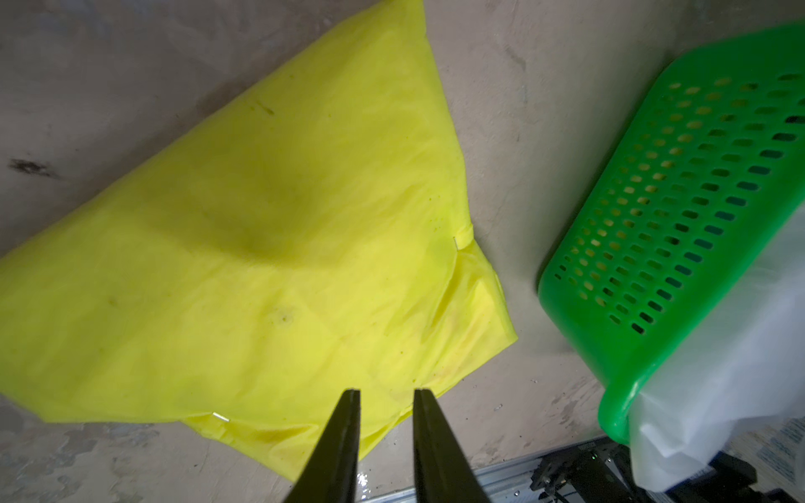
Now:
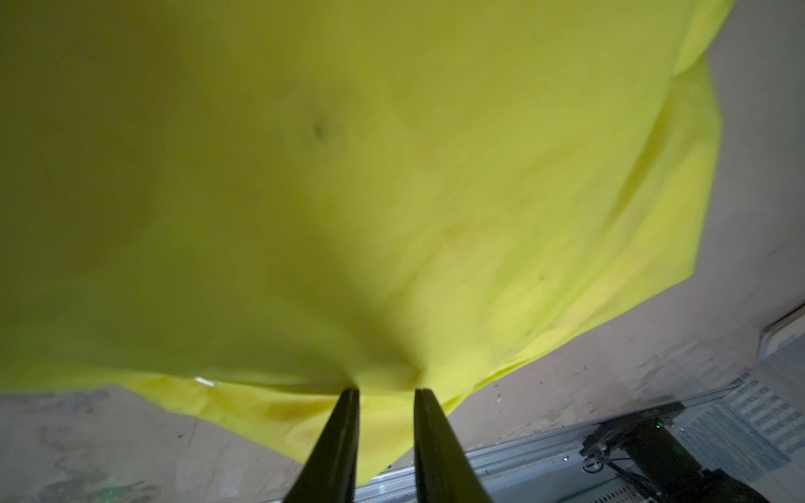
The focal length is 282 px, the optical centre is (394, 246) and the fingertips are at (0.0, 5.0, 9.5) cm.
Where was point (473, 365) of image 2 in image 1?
[382, 401]
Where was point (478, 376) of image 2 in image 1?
[392, 410]
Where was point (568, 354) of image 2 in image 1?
[480, 394]
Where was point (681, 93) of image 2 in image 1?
[464, 258]
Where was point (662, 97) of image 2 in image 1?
[452, 262]
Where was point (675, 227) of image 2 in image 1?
[490, 315]
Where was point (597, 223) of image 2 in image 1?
[425, 324]
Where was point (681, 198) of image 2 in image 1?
[486, 301]
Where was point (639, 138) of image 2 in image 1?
[444, 281]
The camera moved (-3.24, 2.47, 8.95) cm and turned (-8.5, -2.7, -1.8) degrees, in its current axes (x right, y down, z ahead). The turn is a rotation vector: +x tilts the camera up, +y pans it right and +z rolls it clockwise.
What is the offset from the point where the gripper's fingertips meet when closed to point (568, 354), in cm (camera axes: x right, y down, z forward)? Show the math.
In image 1: (480, 394)
Lens distortion: small
Corrected for the turn = (480, 394) rotated by (8.5, 2.7, 1.8) degrees = (485, 348)
Disparity in x = 485 - 568 = -83 px
Pixels from centre = 485 - 394 = 91 px
Depth = (focal length * move right - pixels from centre * move ahead) / disparity = (282 * (-3.24) - 91 * 8.95) / (-83) = (-913.68 - 814.45) / (-83) = -1728.13 / (-83) = 20.8 cm
Right of the camera: about 12.9 cm
Down from the camera: about 7.5 cm
From the fingertips = (right, down, depth) - fingertips = (12.9, 7.5, 20.8) - (0.0, 5.0, 9.5) = (12.9, 2.5, 11.3) cm
Between the fingers? no
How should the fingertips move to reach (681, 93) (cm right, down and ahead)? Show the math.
In image 1: (464, 258)
Lens distortion: small
Corrected for the turn = (464, 258) rotated by (8.5, 2.7, 1.8) degrees = (479, 218)
Disparity in x = 479 - 681 = -202 px
Pixels from centre = 479 - 394 = 85 px
Depth = (focal length * move right - pixels from centre * move ahead) / disparity = (282 * (-3.24) - 85 * 8.95) / (-202) = (-913.68 - 760.75) / (-202) = -1674.43 / (-202) = 8.3 cm
Right of the camera: about 8.5 cm
Down from the camera: about -4.2 cm
From the fingertips = (right, down, depth) - fingertips = (8.5, -4.2, 8.3) - (0.0, 5.0, 9.5) = (8.5, -9.2, -1.2) cm
Between the fingers? no
